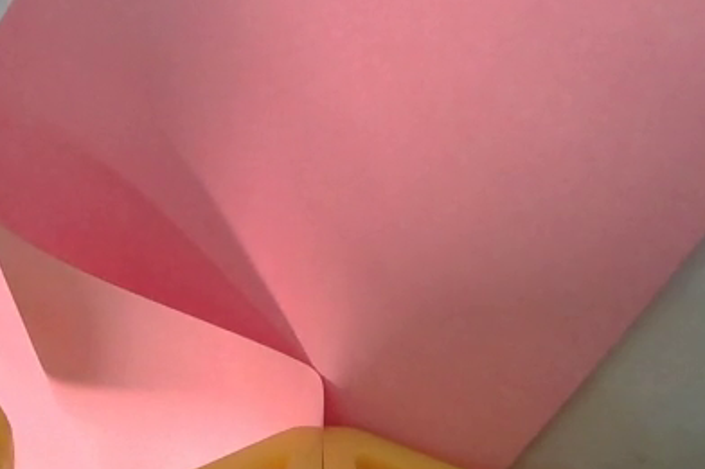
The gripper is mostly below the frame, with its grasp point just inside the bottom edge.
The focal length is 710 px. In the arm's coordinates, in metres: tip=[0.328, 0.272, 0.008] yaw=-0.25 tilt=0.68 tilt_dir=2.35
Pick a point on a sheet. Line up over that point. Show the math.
Sheet: at (468, 45)
Where the gripper would land: (329, 461)
Gap right in the image ~ 0.020 m
Gap up in the image ~ 0.052 m
Image right, in the arm's axes = (cos(yaw), sin(yaw)) = (cos(-0.25), sin(-0.25)) = (0.969, -0.247)
Image up, in the arm's axes = (-sin(yaw), cos(yaw)) = (0.247, 0.969)
Move = gap right * image right + gap up * image up = 0.020 * (0.969, -0.247) + 0.052 * (0.247, 0.969) = (0.032, 0.045) m
Goal = tip + move = (0.328, 0.272) + (0.032, 0.045) = (0.360, 0.317) m
Length of the move = sqrt(0.032**2 + 0.045**2) = 0.055 m
Lined up already (within 0.02 m)? 0.055 >= 0.02, so no
